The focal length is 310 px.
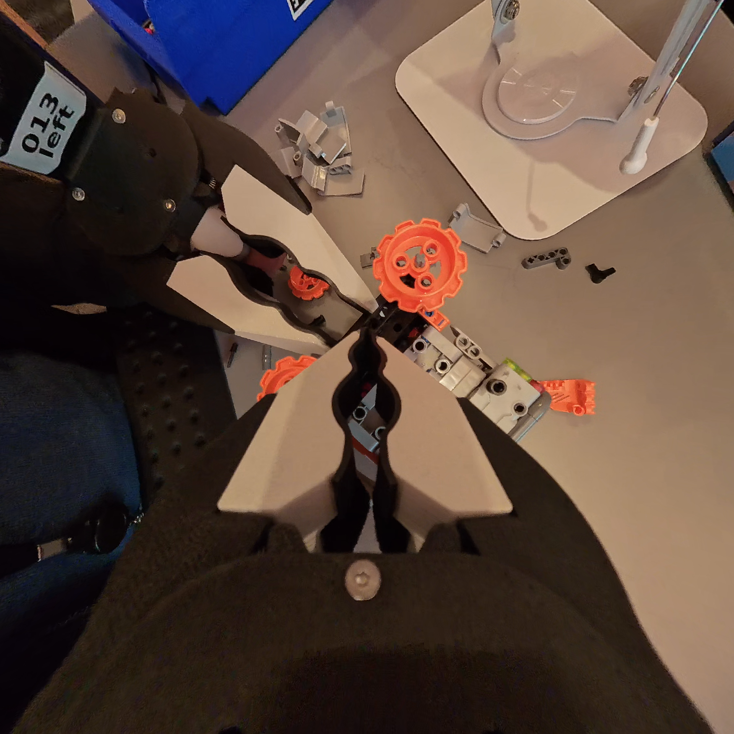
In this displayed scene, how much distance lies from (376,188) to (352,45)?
0.539 ft

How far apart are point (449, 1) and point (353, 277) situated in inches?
13.70

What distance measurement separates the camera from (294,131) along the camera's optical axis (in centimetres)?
29.2

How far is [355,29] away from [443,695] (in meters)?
0.476

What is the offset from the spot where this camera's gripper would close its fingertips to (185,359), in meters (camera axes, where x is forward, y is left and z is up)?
(0.128, 0.166, -0.008)

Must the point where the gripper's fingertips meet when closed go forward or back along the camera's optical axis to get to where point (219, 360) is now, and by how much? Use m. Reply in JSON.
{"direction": "forward", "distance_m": 0.139}

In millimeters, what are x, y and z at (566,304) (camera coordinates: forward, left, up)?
(241, -156, 49)

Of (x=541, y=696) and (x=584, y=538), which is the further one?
(x=584, y=538)

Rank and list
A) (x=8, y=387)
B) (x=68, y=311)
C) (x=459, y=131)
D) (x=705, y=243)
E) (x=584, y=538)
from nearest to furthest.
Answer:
(x=584, y=538), (x=8, y=387), (x=705, y=243), (x=459, y=131), (x=68, y=311)

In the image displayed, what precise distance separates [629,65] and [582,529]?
1.234ft

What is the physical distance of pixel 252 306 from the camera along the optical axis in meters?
0.155

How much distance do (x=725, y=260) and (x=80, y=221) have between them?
40.3cm

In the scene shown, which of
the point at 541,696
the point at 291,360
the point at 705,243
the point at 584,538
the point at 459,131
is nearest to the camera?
the point at 541,696

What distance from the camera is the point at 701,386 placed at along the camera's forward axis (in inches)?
8.50

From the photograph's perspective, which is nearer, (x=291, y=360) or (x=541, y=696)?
(x=541, y=696)

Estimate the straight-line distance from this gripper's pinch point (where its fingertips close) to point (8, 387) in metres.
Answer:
0.236

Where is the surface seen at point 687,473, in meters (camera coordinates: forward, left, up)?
(0.211, -0.219, -0.073)

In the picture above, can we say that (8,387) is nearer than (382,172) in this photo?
Yes

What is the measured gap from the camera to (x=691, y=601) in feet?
0.659

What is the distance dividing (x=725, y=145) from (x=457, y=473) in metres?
0.332

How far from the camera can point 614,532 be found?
214 mm

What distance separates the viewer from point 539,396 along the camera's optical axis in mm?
140

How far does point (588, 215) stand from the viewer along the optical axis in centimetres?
24.6

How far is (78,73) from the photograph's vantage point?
0.376 meters

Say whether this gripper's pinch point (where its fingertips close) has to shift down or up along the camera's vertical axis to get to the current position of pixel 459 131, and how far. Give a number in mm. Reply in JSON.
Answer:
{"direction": "up", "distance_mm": 195}

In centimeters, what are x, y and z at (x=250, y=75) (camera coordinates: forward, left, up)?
(32.2, 12.1, 30.5)

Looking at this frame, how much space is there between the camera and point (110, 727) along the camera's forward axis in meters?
0.036
